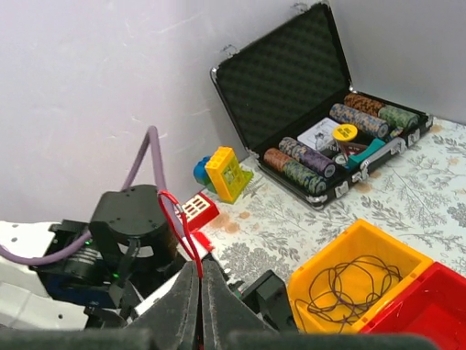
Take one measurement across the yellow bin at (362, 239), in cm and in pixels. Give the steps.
Real span ≈ 11.6 cm
Opposite edges: (323, 249), (379, 309)
Apparent span = √((379 − 323)² + (309 − 249)²) = 82 px
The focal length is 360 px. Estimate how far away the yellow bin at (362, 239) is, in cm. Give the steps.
Distance from the camera = focal length × real span / apparent span = 360 × 11.6 / 82 = 50.9 cm
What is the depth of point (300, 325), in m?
0.52
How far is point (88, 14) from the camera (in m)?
0.62
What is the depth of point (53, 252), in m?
0.36
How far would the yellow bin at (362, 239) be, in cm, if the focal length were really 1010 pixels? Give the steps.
Distance from the camera = focal length × real span / apparent span = 1010 × 11.6 / 82 = 142.9 cm
